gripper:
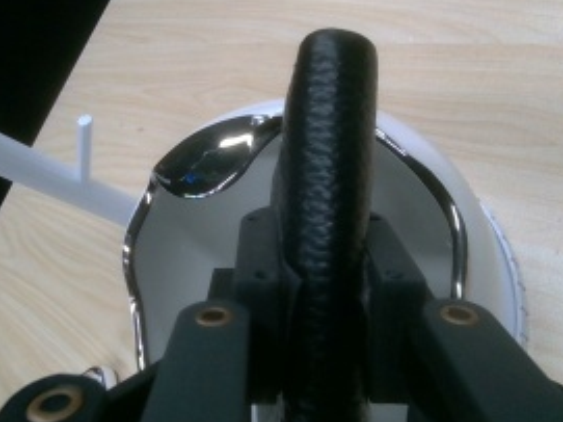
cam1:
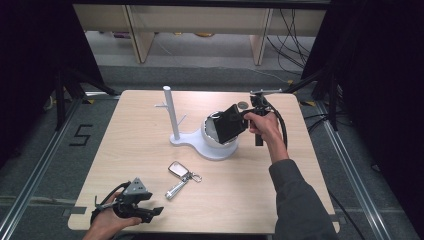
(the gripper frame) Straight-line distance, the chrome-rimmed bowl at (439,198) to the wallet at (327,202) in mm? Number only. 58
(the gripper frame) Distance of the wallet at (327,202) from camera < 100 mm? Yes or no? yes
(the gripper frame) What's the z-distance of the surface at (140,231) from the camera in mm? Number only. 182
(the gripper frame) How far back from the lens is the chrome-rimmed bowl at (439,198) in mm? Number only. 129
